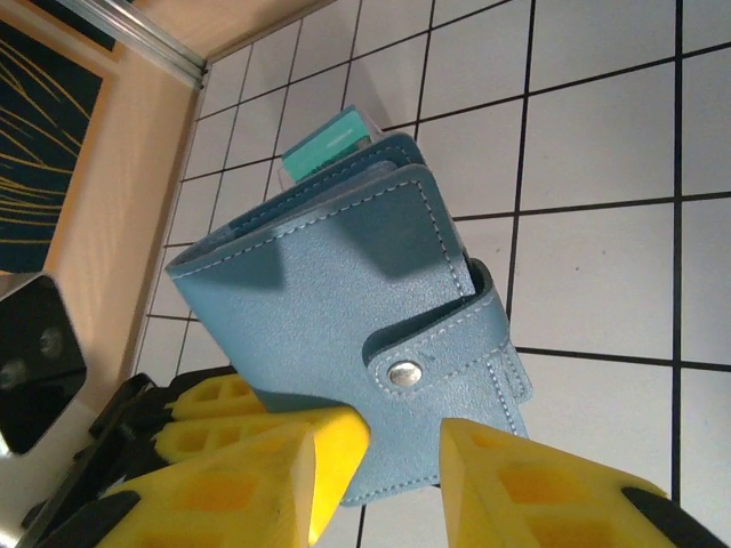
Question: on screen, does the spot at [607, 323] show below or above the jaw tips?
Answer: above

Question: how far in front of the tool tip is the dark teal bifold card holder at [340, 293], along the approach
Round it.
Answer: 4 centimetres

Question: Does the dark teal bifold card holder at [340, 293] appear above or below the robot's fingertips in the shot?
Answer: above

